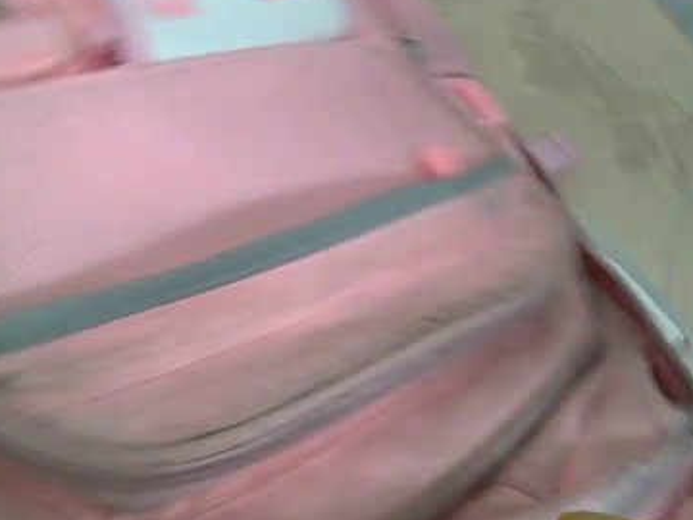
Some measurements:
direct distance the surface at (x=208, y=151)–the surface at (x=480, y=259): 9.6 centimeters.
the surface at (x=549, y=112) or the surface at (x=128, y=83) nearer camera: The surface at (x=128, y=83).
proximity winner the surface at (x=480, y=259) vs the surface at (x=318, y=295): The surface at (x=318, y=295).
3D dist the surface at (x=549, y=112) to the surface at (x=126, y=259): 38.1 centimeters.
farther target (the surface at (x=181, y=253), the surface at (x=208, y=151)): The surface at (x=208, y=151).
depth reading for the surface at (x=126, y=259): 20.3 centimeters.
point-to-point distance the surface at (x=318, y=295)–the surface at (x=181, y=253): 4.0 centimeters.
